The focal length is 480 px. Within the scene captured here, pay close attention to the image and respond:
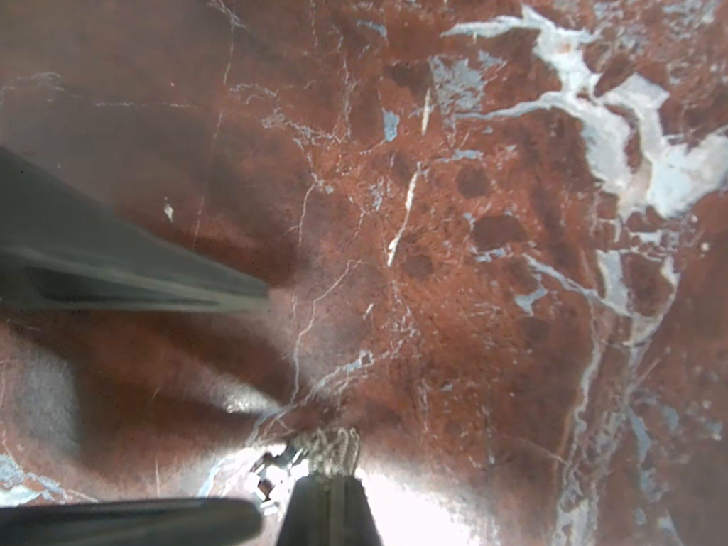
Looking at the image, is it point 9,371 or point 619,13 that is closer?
point 619,13

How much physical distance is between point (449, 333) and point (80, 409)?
0.413 feet

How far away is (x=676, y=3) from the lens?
13.9 cm

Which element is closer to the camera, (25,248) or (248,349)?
(25,248)

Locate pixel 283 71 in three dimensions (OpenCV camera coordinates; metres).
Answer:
(-0.027, -0.062, 0.150)

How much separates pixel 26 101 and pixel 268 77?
0.295ft

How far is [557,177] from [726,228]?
4.7cm

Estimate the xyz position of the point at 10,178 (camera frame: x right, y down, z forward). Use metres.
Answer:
(-0.074, -0.018, 0.094)

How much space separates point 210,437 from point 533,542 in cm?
10.1

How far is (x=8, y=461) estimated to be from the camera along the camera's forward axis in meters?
0.16

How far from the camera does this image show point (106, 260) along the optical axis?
104 millimetres

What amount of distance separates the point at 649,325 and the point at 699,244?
2.5 centimetres

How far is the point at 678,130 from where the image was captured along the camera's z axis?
0.464 ft

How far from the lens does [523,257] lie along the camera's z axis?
14.7cm

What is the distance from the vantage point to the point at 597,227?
0.14 m

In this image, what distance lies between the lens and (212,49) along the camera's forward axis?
0.15m

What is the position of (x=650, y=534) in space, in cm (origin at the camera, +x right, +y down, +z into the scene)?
(7.9, 6.7, 14.8)

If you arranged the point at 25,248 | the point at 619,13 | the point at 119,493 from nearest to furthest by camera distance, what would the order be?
the point at 25,248 < the point at 619,13 < the point at 119,493

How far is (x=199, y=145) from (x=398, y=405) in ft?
0.33

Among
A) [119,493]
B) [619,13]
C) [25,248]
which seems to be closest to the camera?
[25,248]

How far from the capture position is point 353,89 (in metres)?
0.15

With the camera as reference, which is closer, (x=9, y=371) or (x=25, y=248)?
(x=25, y=248)

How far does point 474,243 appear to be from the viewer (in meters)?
0.15
